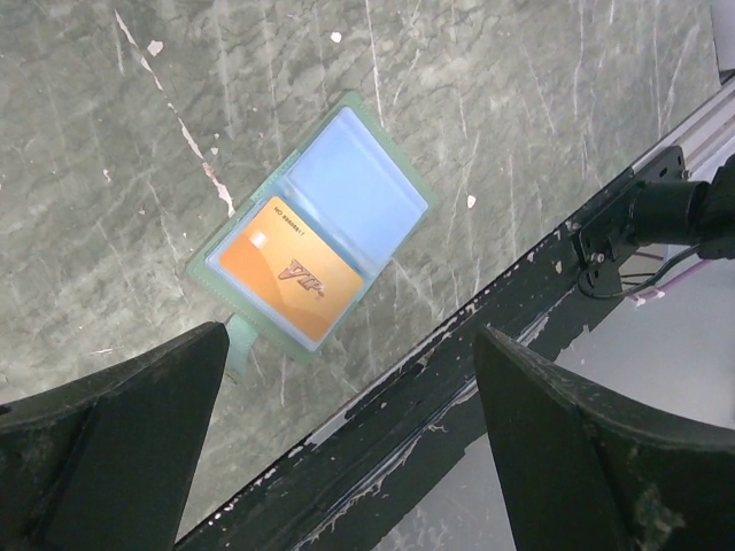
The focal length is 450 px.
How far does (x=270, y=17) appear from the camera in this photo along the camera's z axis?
0.270 m

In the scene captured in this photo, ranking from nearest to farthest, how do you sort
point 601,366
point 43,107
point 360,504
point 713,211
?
1. point 43,107
2. point 360,504
3. point 713,211
4. point 601,366

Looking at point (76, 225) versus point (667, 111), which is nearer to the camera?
point (76, 225)

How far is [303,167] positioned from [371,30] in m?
0.112

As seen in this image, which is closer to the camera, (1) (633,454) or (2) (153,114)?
(1) (633,454)

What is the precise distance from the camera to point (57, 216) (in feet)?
0.750

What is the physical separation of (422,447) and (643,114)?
16.32 inches

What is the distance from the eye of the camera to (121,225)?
244 mm

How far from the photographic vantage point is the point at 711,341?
2.029 feet

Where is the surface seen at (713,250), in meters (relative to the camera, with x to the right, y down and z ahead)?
(0.307, -0.025, 0.394)

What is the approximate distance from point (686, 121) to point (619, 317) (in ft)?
0.806

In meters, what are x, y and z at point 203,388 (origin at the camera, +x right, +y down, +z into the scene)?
(-0.046, 0.031, 0.127)

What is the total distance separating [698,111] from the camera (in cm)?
52.7

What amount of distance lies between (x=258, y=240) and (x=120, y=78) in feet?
0.367

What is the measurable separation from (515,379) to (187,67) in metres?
0.243

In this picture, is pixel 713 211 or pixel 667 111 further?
pixel 667 111

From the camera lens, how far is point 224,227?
270mm

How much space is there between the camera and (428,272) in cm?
35.4

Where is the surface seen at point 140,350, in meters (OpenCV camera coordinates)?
(-0.129, 0.041, 0.256)

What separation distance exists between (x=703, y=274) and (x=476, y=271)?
0.404 metres

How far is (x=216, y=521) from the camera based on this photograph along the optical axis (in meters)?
0.291

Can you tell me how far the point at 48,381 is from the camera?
235 mm

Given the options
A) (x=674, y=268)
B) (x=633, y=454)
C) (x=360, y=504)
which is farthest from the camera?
(x=674, y=268)
